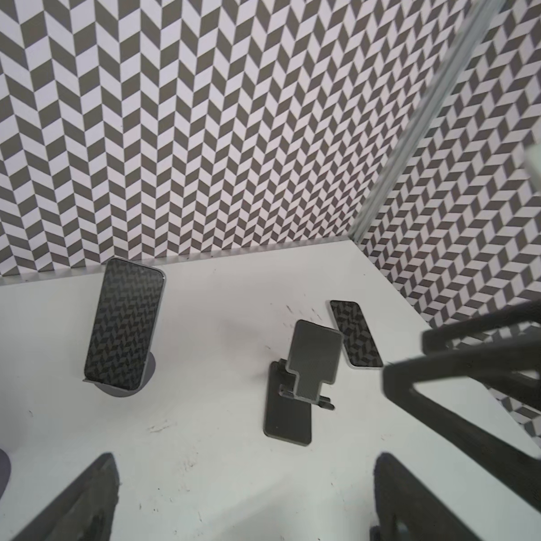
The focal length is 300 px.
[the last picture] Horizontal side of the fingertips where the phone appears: left
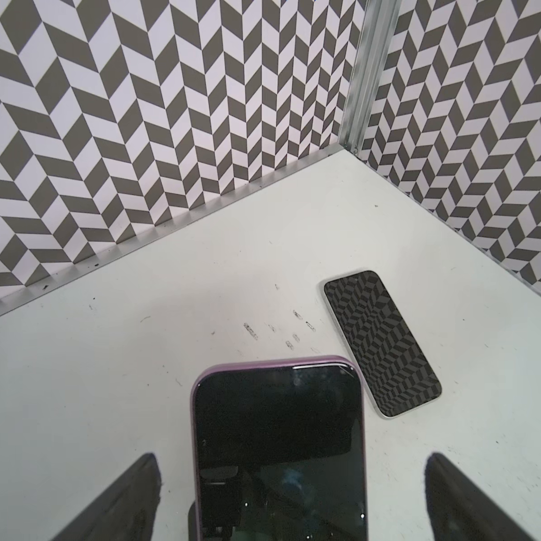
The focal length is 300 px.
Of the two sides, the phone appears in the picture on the right.
